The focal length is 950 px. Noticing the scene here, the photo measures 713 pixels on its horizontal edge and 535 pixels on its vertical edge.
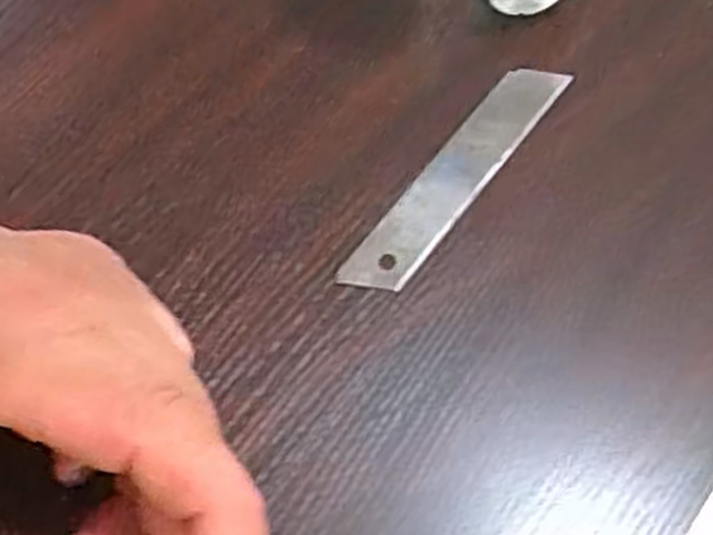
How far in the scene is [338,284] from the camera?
11.12 inches

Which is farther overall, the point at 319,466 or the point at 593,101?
the point at 593,101

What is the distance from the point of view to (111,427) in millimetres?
193

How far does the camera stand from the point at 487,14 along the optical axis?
329mm

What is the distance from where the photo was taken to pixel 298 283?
281 mm

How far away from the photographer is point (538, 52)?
1.051 ft

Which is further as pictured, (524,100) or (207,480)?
(524,100)

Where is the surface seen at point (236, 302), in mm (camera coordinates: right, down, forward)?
(-35, 10, 278)

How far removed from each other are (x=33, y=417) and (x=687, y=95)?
0.23 meters

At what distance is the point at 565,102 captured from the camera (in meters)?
0.32

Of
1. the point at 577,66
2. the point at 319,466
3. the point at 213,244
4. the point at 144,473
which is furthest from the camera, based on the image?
the point at 577,66

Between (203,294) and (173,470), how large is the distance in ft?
0.29

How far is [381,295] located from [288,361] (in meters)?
0.03

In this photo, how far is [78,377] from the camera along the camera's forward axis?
0.647 feet

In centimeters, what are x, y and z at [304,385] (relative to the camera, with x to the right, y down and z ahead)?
(-1.5, 3.3, 26.9)

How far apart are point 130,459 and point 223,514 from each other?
22 millimetres

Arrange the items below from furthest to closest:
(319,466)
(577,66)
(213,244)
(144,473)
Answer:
(577,66), (213,244), (319,466), (144,473)

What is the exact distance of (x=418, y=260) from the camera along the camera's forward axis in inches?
11.29

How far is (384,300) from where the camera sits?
0.928 ft

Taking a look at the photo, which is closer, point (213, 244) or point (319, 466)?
point (319, 466)

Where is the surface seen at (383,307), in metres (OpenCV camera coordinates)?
(0.008, 0.012, 0.282)

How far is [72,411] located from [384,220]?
0.13 meters

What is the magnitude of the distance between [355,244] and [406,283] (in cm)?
2.0
